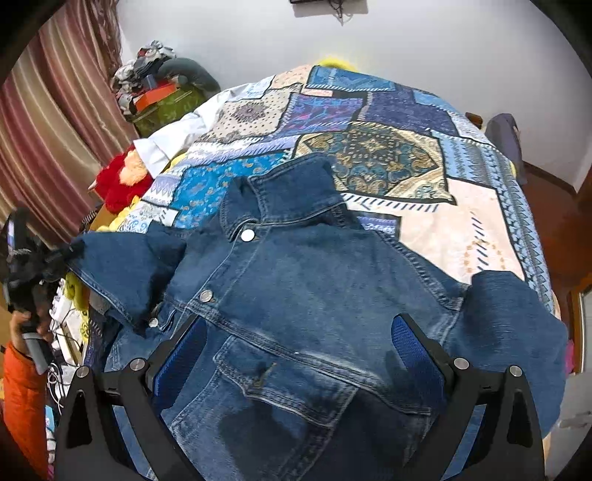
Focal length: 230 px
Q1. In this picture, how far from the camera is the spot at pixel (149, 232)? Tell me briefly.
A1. The spot at pixel (149, 232) sits 36.1 cm from the camera.

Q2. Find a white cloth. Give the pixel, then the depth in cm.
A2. (178, 137), 58.3 cm

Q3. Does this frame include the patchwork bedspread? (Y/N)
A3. Y

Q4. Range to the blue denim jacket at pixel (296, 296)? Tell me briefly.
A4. The distance from the camera to the blue denim jacket at pixel (296, 296) is 21.7 cm.

